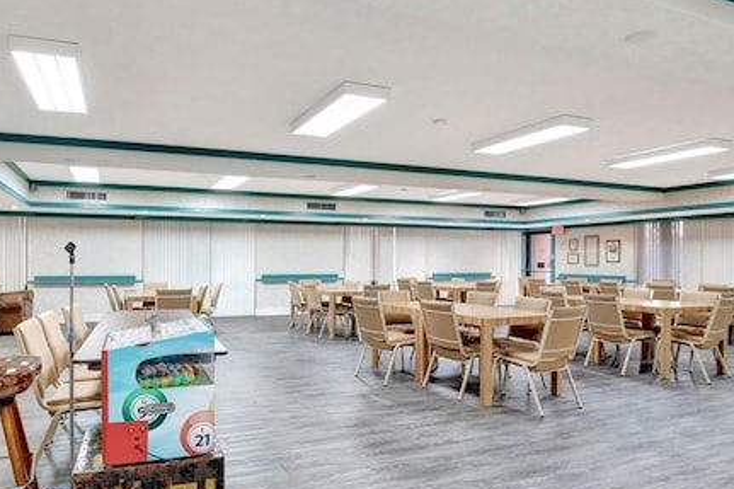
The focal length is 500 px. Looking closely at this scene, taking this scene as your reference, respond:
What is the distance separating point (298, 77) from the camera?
392cm

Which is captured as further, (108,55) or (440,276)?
(440,276)

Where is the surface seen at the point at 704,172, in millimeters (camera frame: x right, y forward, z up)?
(5066, 8541, 1053)

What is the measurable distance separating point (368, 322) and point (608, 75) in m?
2.99

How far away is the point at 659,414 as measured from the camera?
4336 millimetres

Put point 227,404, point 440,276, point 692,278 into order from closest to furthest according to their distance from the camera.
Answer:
1. point 227,404
2. point 692,278
3. point 440,276

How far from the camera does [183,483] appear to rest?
77.0 inches

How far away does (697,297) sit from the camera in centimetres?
692

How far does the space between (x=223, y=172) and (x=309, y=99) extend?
2.77 m

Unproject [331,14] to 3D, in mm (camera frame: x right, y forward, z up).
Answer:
(-225, 2935, 1300)

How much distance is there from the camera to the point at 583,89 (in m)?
4.49

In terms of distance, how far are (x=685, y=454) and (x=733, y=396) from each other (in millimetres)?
2105

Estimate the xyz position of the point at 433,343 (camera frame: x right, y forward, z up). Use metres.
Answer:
(0.61, 4.95, -0.97)

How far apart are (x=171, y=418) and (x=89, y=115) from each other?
388 centimetres

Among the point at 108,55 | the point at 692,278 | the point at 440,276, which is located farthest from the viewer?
the point at 440,276

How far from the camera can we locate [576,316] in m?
4.44

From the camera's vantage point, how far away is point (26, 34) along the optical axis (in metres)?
2.91

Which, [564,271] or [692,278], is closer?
[692,278]

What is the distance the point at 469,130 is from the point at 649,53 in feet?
8.50

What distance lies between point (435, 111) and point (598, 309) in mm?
3089

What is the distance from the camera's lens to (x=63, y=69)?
342 cm

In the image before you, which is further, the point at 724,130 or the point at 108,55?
the point at 724,130

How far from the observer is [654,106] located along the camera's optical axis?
504 centimetres
